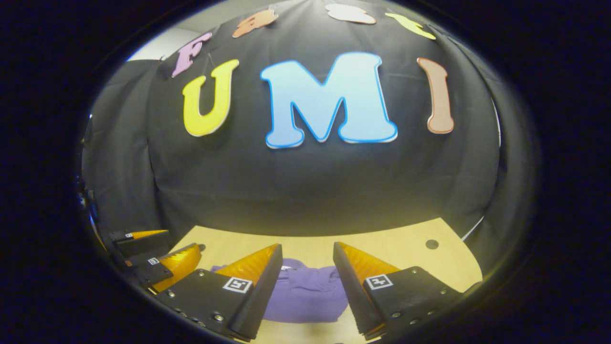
> I want to know how far pixel (357,213) is from the camera.
48.2 cm.
> If I'm looking through this camera, how far away is pixel (205,197)?
52.6 cm.
> distance camera pixel (248,87)
38.3 cm.
> For my depth test, please say which of pixel (222,185) and pixel (312,113) is the farther object.
Pixel (222,185).
